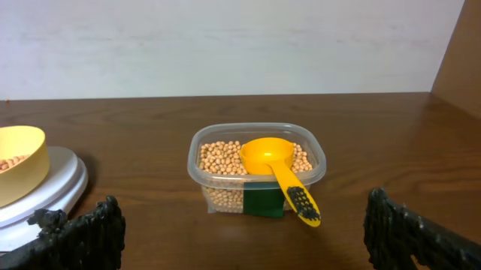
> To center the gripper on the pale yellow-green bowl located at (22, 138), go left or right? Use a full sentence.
With the gripper as reference, the pale yellow-green bowl sits to the left.
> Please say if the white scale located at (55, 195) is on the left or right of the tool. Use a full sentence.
Compared with the jaws, the white scale is off to the left.
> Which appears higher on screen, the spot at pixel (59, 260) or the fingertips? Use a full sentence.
In the 2D image, the fingertips appear higher than the spot at pixel (59, 260).
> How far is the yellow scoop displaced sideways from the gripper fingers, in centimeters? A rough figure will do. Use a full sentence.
The left/right displacement of the yellow scoop relative to the tool tip is 4 centimeters right.
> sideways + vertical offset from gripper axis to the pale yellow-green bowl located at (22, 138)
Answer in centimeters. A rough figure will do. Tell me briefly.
Move 29 centimeters left and 7 centimeters down.
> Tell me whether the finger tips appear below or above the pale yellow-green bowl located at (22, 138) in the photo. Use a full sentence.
In the photo, the finger tips are below the pale yellow-green bowl located at (22, 138).
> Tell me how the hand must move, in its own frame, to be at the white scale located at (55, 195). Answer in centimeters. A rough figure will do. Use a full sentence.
Move the gripper 22 centimeters left, 11 centimeters down and 16 centimeters forward.
